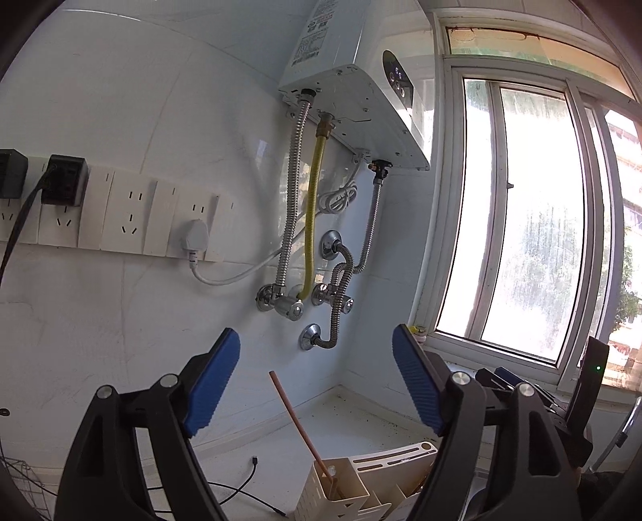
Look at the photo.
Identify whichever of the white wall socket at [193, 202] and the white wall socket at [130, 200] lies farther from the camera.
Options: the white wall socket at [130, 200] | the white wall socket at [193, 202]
the white wall socket at [193, 202]

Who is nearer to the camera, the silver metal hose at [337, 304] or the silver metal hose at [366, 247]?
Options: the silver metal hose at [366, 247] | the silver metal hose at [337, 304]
the silver metal hose at [337, 304]

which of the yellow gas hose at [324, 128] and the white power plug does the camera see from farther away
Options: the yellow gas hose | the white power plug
the yellow gas hose

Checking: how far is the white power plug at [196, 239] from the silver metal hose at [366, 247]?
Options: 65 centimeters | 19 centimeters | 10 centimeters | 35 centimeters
35 centimeters

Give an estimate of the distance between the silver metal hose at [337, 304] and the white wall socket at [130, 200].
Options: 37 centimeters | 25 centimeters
37 centimeters

